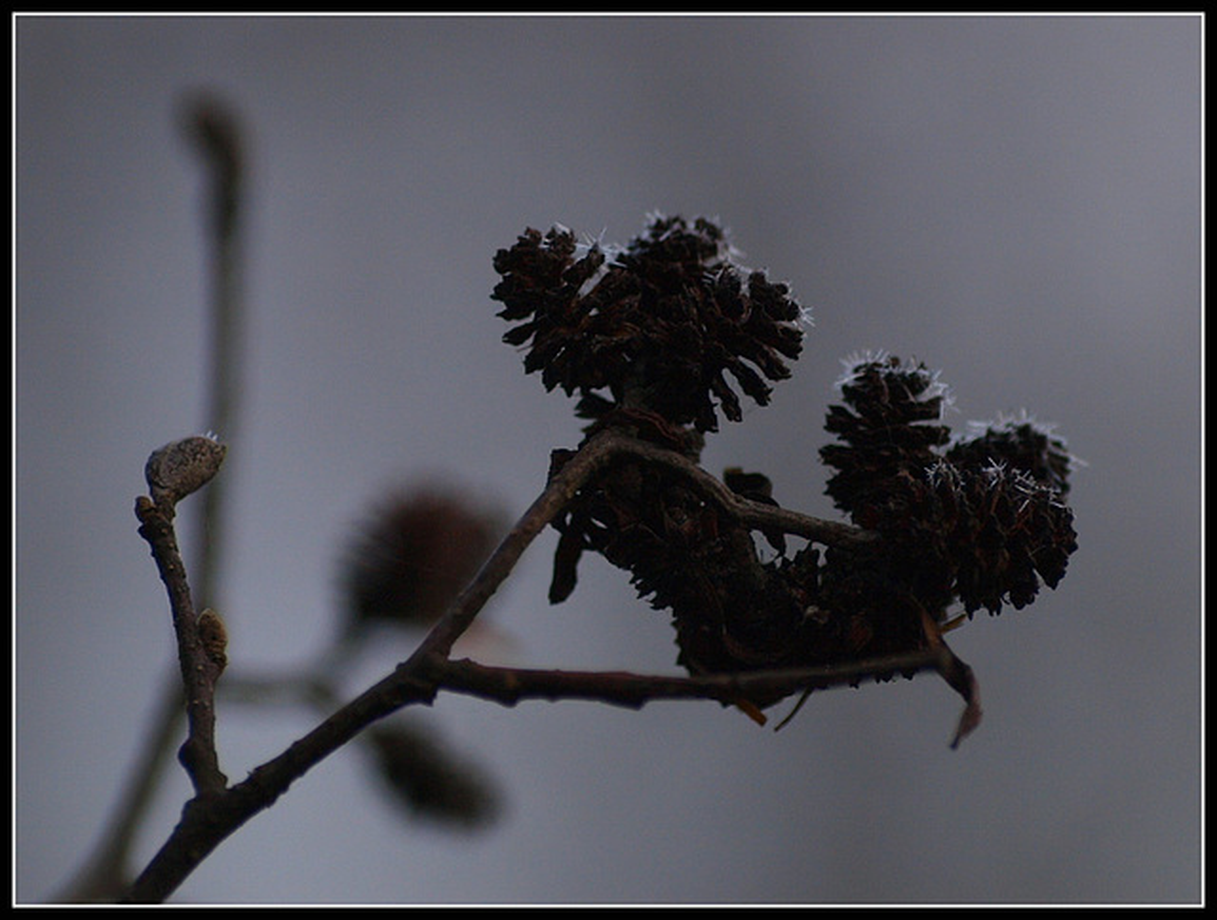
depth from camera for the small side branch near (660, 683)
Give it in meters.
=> about 0.108 meters
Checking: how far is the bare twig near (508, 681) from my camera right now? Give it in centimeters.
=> about 10.9 centimeters
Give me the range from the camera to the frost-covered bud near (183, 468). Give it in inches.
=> about 5.1 inches
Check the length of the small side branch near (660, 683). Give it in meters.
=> about 0.035 meters
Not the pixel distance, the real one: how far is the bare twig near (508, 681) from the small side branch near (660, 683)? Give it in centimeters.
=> about 1.0 centimeters
